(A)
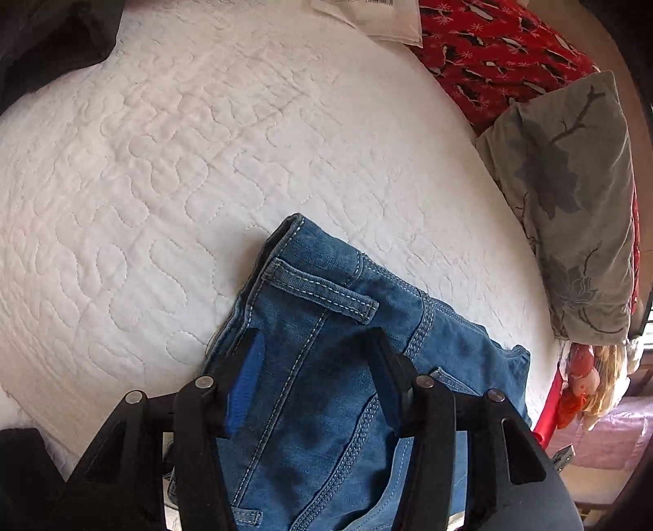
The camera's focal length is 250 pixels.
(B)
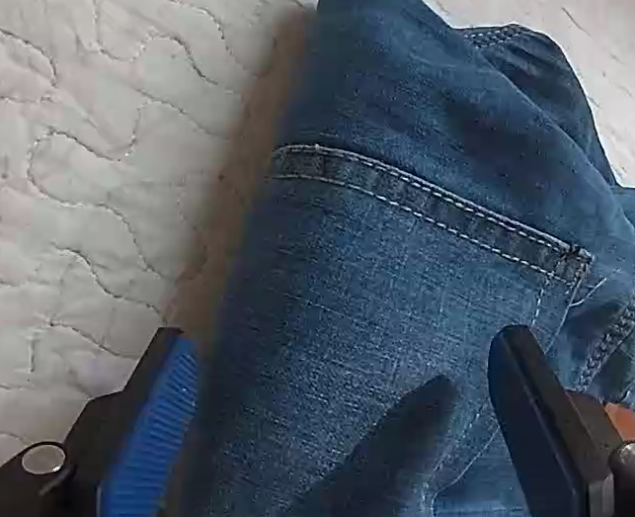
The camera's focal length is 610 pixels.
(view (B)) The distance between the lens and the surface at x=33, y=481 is 7.3cm.
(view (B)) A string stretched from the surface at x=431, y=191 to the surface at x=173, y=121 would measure 7.0cm.
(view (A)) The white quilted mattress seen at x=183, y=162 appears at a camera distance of 10.8cm.
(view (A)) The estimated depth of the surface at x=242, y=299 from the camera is 11.4cm.
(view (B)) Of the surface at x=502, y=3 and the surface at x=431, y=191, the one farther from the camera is the surface at x=502, y=3.
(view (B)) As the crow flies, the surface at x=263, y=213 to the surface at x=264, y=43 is 6.0cm.
